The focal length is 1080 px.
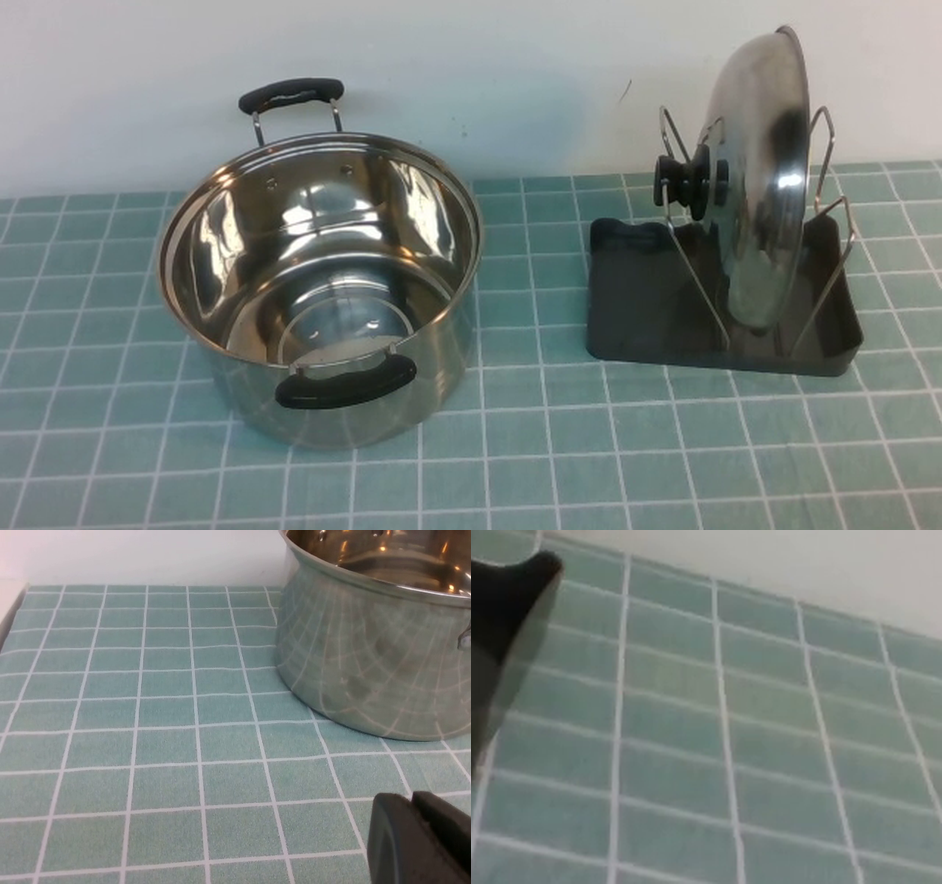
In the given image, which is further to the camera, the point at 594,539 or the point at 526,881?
the point at 594,539

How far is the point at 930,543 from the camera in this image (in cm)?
59.5

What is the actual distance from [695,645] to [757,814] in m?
0.124

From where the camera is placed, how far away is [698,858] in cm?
40.1

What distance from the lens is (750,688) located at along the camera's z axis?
516mm

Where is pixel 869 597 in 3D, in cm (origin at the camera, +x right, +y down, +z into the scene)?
(9.2, -6.2, 61.2)

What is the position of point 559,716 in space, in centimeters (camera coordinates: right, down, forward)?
(-6.1, 0.4, 44.7)

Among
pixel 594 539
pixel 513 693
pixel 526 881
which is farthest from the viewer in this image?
pixel 594 539

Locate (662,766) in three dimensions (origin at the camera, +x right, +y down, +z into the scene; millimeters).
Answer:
(-18, 25, 441)

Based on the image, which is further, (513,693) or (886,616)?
(886,616)

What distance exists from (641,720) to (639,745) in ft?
0.060

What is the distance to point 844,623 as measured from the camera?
1.987ft

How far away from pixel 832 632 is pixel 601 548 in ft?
0.437

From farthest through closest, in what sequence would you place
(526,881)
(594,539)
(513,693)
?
(594,539) → (513,693) → (526,881)

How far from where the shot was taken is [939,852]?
1.496 feet

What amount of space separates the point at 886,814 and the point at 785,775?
4.6 cm

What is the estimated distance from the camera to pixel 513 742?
42.3 centimetres

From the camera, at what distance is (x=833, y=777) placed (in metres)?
0.477

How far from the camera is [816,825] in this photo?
0.443 meters

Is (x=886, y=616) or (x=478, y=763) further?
(x=886, y=616)

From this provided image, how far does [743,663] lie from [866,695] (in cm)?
6.6

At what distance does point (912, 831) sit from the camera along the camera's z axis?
1.520 feet

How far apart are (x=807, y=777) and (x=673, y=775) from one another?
6.5cm
